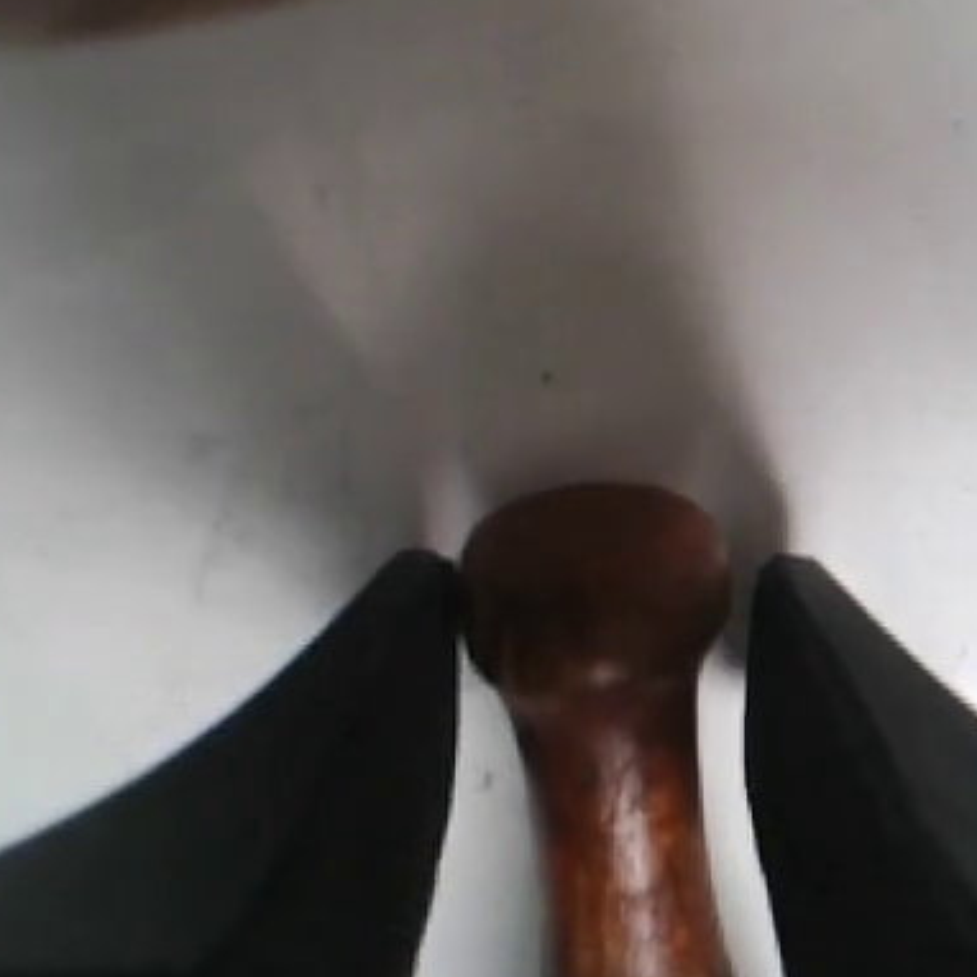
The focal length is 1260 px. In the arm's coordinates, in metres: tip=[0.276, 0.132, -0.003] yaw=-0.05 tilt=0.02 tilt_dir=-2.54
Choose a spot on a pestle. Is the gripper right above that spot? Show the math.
Pestle: at (604, 581)
Where the gripper would land: (594, 692)
Gap right in the picture: about 0.001 m
Gap up in the picture: about 0.016 m
Picture right, in the arm's axes = (cos(yaw), sin(yaw)) = (cos(-0.05), sin(-0.05)) = (0.999, -0.050)
Picture up, in the arm's axes = (-sin(yaw), cos(yaw)) = (0.050, 0.999)
Move = gap right * picture right + gap up * picture up = 0.001 * (0.999, -0.050) + 0.016 * (0.050, 0.999) = (0.002, 0.016) m
Target = tip + move = (0.276, 0.132) + (0.002, 0.016) = (0.278, 0.148) m
Length of the move = sqrt(0.002^2 + 0.016^2) = 0.016 m
Lined up (within 0.02 m)? 0.016 < 0.02, so yes
